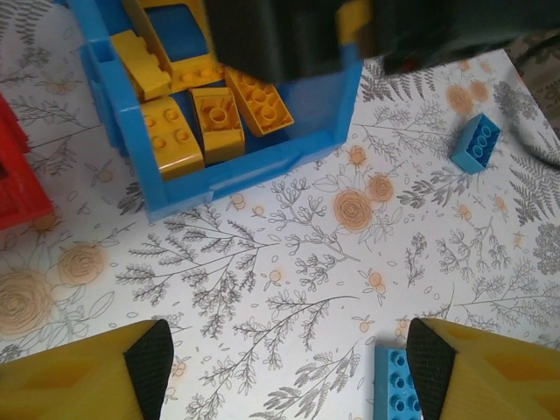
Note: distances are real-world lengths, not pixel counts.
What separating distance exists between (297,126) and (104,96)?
15.6 cm

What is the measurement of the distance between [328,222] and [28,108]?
24.6 centimetres

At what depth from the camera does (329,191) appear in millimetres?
311

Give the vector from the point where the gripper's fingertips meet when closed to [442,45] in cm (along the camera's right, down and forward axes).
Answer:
(4.8, -8.6, 1.2)

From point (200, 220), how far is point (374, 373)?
0.190 meters

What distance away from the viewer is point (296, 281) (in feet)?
0.913

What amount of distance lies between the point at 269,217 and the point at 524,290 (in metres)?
0.294

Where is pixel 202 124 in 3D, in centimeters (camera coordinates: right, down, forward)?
(-6.2, -6.6, 26.1)

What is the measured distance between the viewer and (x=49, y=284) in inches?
8.69

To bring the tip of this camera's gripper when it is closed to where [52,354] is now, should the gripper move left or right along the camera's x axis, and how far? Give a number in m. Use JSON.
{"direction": "left", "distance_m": 0.050}

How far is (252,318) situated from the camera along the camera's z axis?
25.9cm

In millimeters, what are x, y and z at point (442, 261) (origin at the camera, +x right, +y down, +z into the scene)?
(157, 50, 335)

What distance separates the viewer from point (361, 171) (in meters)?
0.329

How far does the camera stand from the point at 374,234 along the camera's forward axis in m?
0.316

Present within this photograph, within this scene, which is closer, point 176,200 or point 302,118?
point 176,200

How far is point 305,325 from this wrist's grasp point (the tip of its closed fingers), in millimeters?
188

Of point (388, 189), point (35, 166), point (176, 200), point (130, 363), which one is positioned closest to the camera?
point (130, 363)

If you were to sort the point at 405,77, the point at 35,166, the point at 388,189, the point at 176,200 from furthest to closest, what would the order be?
the point at 405,77, the point at 388,189, the point at 35,166, the point at 176,200

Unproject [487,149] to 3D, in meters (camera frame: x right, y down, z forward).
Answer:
(0.224, -0.067, 0.369)

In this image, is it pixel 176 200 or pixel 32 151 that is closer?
pixel 176 200

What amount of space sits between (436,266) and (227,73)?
0.263 meters

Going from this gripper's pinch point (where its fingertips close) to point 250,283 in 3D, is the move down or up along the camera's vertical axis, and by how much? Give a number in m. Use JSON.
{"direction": "down", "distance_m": 0.022}

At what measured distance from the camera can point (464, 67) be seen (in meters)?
0.423

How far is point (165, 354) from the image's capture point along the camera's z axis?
0.090 m

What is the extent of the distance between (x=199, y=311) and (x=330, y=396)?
0.402ft

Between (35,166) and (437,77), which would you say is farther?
(437,77)

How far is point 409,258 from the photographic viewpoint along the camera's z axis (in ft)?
1.056
